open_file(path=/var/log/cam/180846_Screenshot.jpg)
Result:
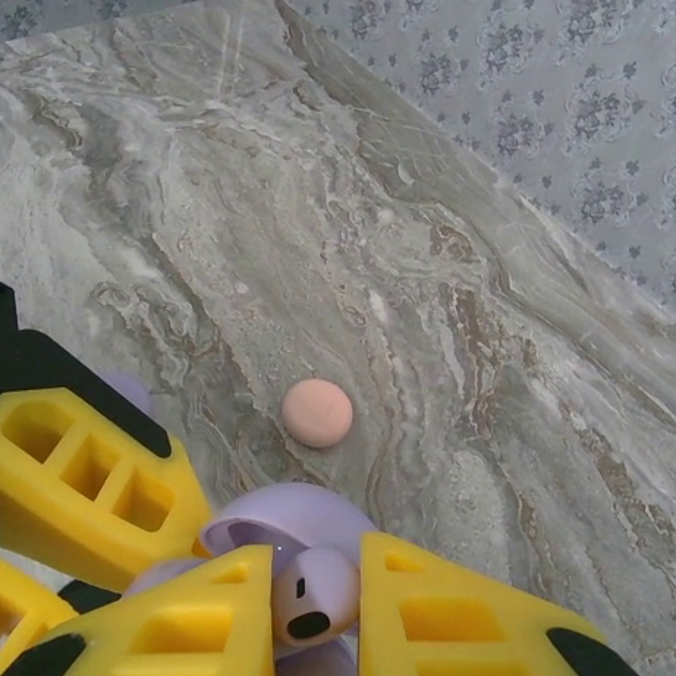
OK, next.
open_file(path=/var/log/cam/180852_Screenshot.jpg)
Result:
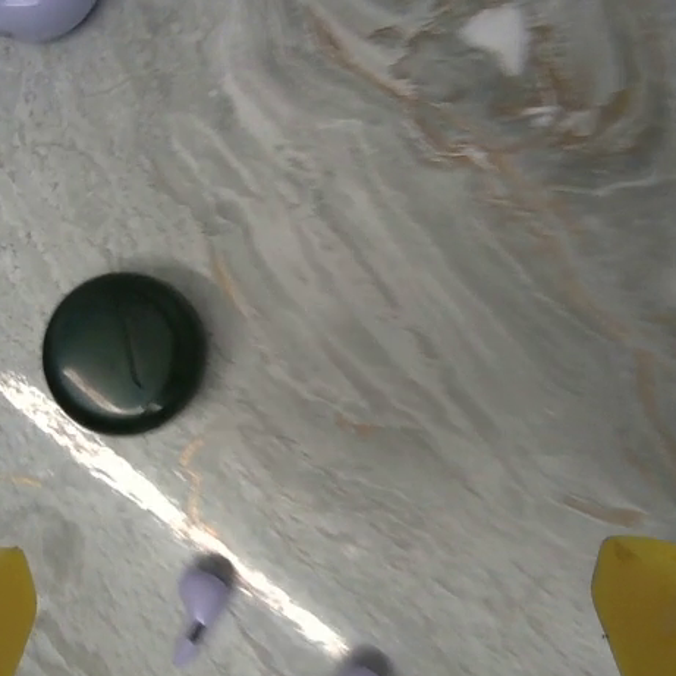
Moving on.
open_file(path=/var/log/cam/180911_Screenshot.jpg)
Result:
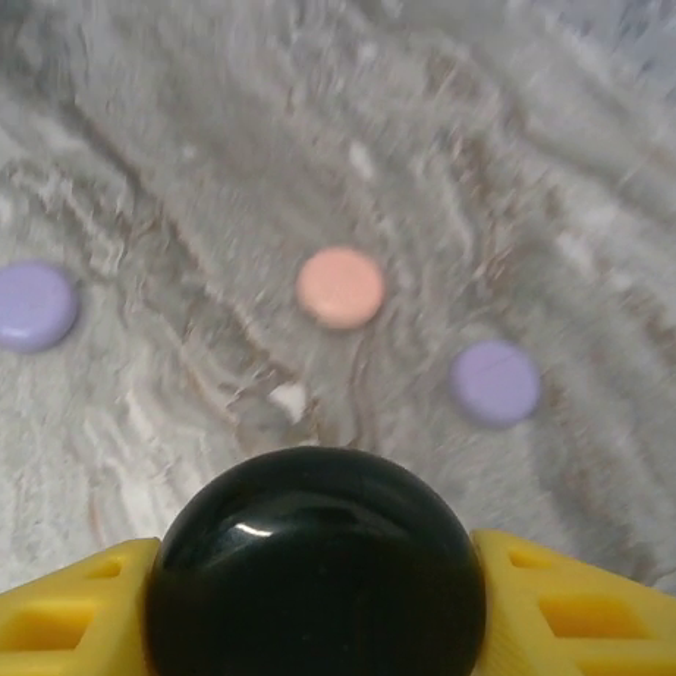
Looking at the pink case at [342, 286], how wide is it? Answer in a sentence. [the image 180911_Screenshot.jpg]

I'd estimate 4.8 centimetres.

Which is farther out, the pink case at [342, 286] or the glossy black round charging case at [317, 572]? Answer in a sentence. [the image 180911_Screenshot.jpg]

It would be the pink case.

